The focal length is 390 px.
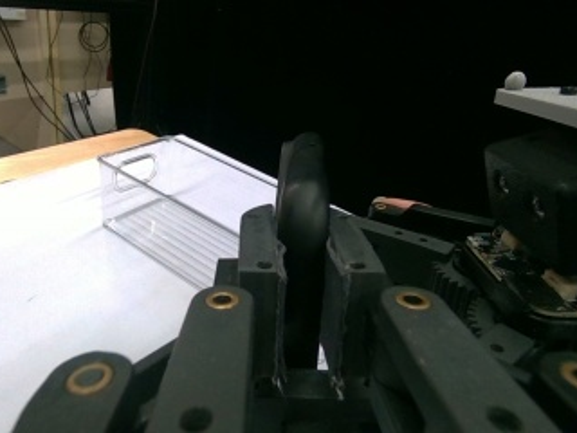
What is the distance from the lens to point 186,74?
1.446 m

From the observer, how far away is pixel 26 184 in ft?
1.320

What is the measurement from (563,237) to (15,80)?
1.631 m

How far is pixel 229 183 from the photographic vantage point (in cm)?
50.8

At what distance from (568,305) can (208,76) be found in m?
1.469

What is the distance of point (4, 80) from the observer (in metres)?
1.256

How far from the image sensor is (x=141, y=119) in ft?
4.742

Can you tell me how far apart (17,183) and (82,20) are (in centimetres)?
131.4

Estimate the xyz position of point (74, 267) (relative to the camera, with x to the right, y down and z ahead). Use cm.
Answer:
(-18.2, 4.4, 31.8)

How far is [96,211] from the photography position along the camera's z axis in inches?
15.41

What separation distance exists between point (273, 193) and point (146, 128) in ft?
3.766

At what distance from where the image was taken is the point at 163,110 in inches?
58.22

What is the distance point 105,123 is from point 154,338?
5.982 ft

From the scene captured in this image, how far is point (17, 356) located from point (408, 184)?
1.095 m

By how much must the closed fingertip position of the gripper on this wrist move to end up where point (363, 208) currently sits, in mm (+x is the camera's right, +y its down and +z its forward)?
(238, -34, 1176)

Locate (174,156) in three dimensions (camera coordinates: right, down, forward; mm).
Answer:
(-161, -85, 538)

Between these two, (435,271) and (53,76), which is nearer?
(435,271)

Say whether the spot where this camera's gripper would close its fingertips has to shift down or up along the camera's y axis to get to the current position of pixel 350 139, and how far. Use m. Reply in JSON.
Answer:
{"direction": "up", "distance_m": 0.243}

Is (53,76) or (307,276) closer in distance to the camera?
(307,276)

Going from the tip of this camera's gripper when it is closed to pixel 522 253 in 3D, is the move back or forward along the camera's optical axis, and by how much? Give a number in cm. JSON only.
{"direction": "forward", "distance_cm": 3.2}

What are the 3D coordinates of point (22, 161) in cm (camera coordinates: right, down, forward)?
(-33.9, -7.0, 46.9)

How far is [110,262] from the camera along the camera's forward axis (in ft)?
1.094

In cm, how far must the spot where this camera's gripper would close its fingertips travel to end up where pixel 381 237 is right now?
6.5

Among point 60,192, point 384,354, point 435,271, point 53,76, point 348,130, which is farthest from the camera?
point 53,76

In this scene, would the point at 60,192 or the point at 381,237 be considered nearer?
the point at 381,237

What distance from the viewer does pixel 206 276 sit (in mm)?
333

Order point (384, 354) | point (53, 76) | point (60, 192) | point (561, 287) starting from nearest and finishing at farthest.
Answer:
point (384, 354), point (561, 287), point (60, 192), point (53, 76)
